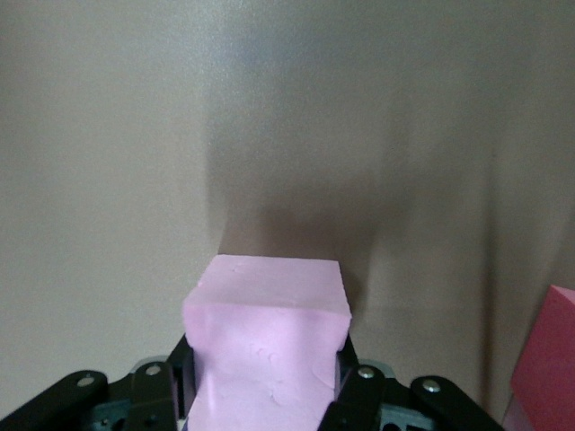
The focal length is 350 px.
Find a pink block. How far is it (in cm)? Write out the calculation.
Position in the image: (270, 314)
Edge pixels: (189, 343), (343, 343)
Size in the image = 343 − 189 = 154 px
Actual size ≈ 5.8 cm
Distance = focal length × actual size / size in the image = 350 × 5.8 / 154 = 13.2 cm
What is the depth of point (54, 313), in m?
0.197
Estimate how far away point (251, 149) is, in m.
0.169
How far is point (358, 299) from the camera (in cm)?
18.2
